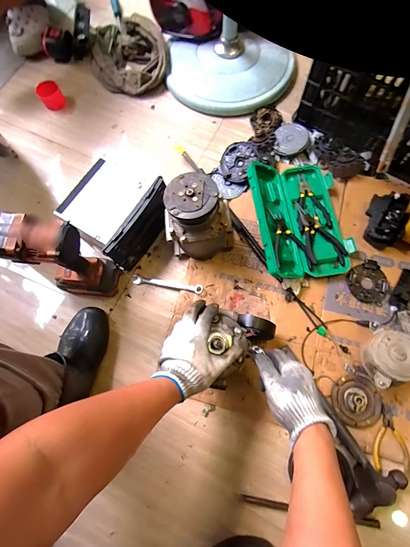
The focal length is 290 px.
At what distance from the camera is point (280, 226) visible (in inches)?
26.74

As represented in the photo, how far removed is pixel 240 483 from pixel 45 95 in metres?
1.12

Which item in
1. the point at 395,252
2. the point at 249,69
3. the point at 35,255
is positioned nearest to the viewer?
the point at 35,255

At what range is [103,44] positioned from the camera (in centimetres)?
95.2

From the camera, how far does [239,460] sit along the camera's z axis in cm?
60.5

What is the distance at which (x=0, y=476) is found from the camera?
213 mm

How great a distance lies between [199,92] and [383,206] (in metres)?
0.61

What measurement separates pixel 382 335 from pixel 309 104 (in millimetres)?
591

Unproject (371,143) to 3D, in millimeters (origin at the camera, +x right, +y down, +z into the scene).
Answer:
(428, -334, 753)

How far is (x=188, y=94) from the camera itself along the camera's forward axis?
883mm

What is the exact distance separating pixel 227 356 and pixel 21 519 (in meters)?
0.32

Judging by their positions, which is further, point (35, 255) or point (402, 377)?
point (402, 377)

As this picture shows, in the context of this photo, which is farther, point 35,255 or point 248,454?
point 248,454

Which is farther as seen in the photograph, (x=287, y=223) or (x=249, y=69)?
(x=249, y=69)

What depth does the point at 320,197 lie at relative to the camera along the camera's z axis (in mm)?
735

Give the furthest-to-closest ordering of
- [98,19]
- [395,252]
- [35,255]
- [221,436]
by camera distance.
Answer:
[98,19] → [395,252] → [221,436] → [35,255]

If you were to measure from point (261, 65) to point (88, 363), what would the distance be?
3.099ft

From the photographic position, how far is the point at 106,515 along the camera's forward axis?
1.903ft

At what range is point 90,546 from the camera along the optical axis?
570 millimetres

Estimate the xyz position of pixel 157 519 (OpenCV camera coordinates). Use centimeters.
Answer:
(-9.6, 49.2, 58.6)

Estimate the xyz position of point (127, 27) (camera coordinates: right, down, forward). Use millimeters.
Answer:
(-247, -786, 935)

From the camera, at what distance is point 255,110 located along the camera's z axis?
2.852 ft

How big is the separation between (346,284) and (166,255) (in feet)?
1.44
